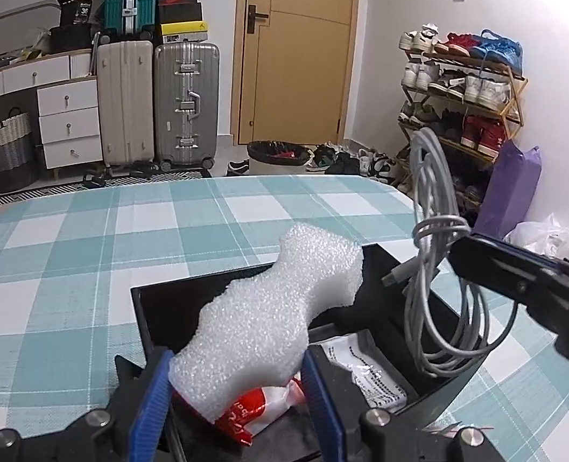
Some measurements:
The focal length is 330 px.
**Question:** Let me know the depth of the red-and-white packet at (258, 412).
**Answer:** 16 centimetres

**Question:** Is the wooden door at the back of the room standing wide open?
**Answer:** No, the door is closed.

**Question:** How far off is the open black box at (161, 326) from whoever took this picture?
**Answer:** 18 centimetres

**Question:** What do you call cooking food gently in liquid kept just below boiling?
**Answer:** Simmering

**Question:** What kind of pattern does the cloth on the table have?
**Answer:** Blue-green and white checks

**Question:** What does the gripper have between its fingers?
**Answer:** It is holding a white piece of foam.

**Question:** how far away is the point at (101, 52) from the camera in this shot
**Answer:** 135 centimetres

